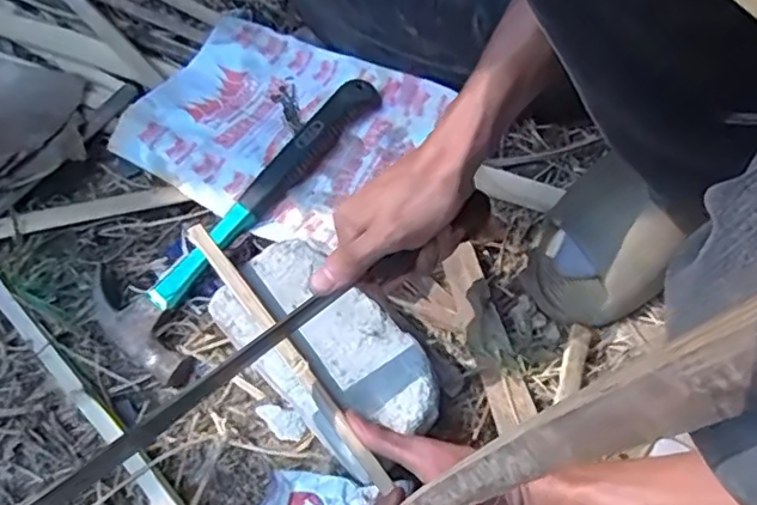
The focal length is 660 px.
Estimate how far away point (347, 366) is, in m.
0.503
